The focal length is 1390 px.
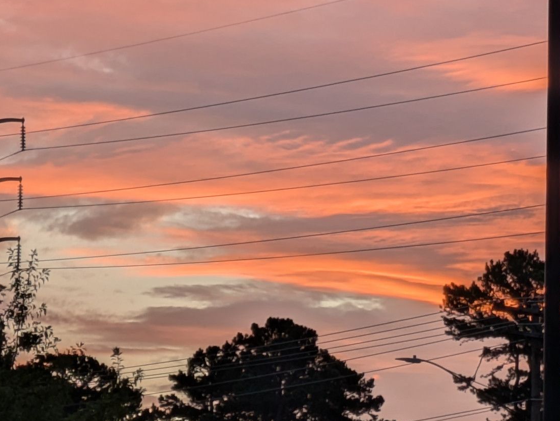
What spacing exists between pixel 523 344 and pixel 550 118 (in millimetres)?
55363

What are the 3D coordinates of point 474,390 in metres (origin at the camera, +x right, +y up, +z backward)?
(10.15, -9.41, -72.38)

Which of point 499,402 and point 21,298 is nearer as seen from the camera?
point 21,298

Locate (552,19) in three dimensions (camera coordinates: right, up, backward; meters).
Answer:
(3.26, 2.29, -16.64)

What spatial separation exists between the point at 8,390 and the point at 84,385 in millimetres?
37715

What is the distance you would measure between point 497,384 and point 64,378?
44.0 m

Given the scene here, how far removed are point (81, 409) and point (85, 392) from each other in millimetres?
44894

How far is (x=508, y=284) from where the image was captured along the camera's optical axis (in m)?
73.0

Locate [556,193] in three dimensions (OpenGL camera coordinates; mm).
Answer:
(3198, 194, -16035)

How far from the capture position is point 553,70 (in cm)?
1652

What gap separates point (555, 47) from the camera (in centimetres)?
1651

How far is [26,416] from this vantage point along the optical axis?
1139 inches

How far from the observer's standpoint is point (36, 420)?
29.2 metres

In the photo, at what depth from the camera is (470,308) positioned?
72849mm

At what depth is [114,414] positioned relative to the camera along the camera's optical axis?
30714mm

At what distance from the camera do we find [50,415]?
96.8ft

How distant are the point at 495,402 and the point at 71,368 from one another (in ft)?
138

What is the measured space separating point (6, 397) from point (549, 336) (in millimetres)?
15019

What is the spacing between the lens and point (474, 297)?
7329cm
